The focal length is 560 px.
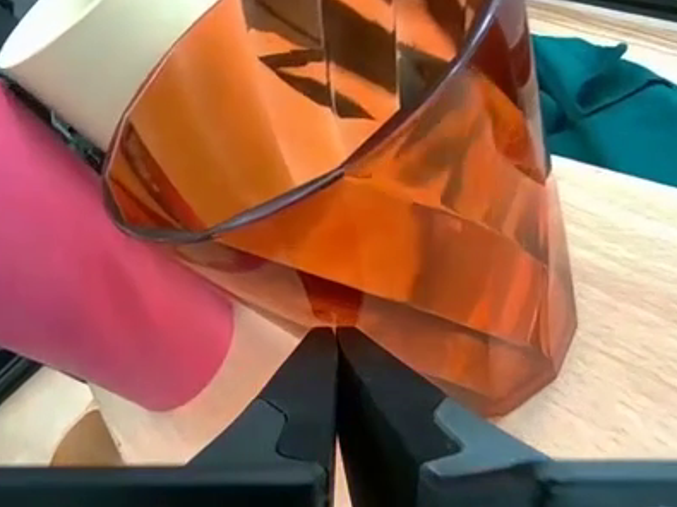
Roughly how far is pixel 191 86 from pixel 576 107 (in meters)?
0.271

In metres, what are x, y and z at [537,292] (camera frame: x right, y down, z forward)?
(0.048, 0.009, 0.141)

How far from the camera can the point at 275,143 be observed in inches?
6.84

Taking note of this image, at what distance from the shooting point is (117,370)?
19.8cm

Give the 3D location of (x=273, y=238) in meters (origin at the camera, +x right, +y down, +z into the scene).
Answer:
(-0.011, -0.003, 0.095)

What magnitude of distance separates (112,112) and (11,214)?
0.138 feet

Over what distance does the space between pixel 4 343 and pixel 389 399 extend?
0.509 ft

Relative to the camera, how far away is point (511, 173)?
115mm

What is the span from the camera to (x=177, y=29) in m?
0.157

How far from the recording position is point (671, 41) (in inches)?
15.64

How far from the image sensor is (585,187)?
192mm

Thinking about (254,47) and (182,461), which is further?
(182,461)

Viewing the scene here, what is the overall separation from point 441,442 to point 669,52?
1.381ft

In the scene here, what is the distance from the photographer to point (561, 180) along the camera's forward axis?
7.79 inches

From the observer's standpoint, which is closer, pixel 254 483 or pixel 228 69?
pixel 254 483

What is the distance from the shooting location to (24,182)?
15.5 cm

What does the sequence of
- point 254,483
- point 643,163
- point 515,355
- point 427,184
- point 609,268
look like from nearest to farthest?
point 254,483, point 427,184, point 515,355, point 609,268, point 643,163

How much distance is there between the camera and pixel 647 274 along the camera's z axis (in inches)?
6.56

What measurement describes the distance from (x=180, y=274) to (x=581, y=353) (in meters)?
0.142

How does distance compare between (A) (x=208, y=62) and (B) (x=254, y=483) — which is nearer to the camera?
(B) (x=254, y=483)

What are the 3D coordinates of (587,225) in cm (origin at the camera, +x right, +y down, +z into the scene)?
(7.8, -0.9, 18.4)

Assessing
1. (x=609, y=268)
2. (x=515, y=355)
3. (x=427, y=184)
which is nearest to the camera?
(x=427, y=184)

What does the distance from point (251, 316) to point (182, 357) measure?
0.035 meters
